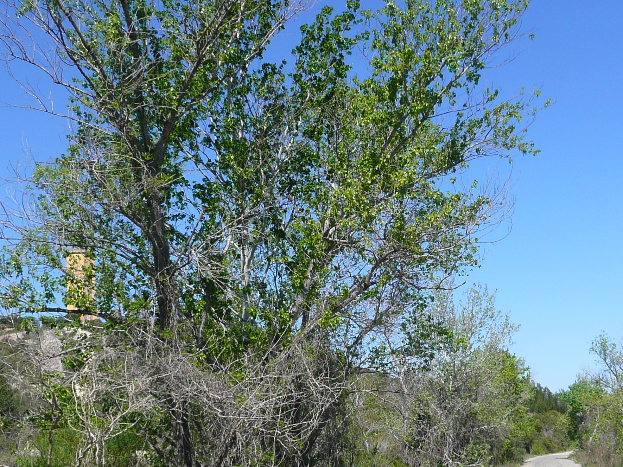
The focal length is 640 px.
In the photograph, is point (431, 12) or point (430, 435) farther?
point (430, 435)

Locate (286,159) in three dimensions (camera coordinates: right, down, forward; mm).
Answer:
(-430, -1390, 12467)

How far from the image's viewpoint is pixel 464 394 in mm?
21885

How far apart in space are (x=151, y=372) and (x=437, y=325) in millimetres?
6009

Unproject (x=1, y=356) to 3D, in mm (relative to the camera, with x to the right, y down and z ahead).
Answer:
(-4338, 1756, 9568)

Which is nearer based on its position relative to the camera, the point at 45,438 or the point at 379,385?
the point at 45,438

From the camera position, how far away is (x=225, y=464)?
401 inches

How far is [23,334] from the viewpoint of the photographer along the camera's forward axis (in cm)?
977

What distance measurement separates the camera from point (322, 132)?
13.0 metres

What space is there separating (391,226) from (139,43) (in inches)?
198

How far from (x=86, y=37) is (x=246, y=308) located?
4837mm

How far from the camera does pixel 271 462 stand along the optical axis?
35.1 ft

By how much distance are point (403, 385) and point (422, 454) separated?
21.1 feet

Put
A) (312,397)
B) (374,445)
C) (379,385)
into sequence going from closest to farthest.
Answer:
(312,397) < (379,385) < (374,445)

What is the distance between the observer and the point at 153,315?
408 inches

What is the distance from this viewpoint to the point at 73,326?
10179mm

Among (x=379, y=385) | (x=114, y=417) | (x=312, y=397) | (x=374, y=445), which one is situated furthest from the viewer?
(x=374, y=445)

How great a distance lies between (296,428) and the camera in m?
11.1

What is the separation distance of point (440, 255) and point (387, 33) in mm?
4489

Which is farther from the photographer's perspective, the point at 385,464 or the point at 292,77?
the point at 385,464

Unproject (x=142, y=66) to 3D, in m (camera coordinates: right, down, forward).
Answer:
(-2.51, -2.51, 10.36)

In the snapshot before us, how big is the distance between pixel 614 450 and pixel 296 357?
31.9 metres

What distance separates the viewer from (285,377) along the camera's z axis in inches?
388
